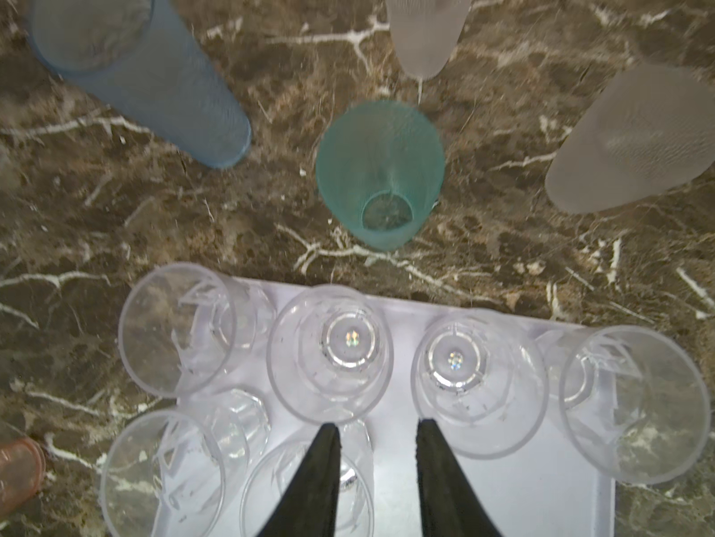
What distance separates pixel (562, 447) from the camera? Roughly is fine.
That's 25 centimetres.
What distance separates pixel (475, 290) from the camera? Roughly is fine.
That's 28 centimetres.
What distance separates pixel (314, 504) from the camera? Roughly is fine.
That's 7 centimetres.
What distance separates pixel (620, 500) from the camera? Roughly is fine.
That's 24 centimetres.
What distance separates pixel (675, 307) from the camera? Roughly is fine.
That's 25 centimetres.
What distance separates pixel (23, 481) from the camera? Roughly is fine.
That's 30 centimetres.
